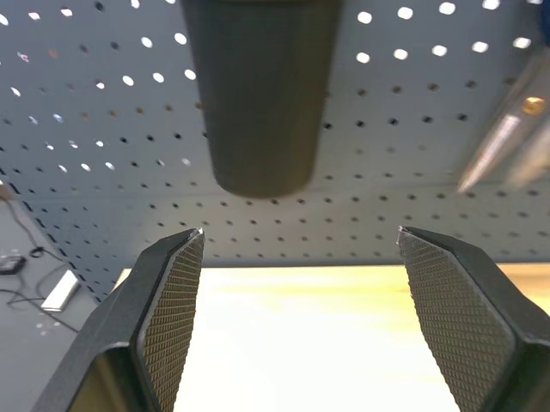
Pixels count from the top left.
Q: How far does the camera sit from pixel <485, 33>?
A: It's roughly 19.2 centimeters from the lens.
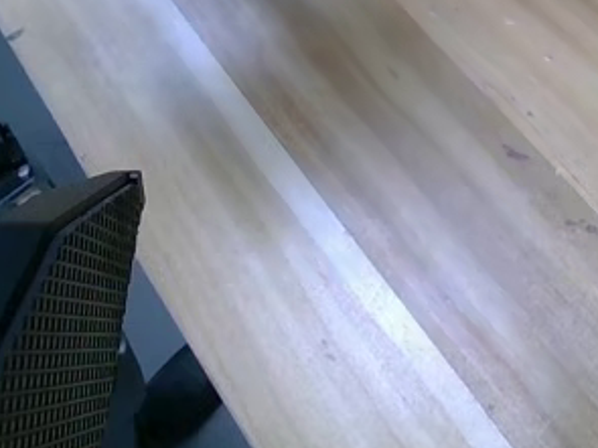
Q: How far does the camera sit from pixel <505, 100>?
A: It's roughly 23.5 centimeters from the lens.
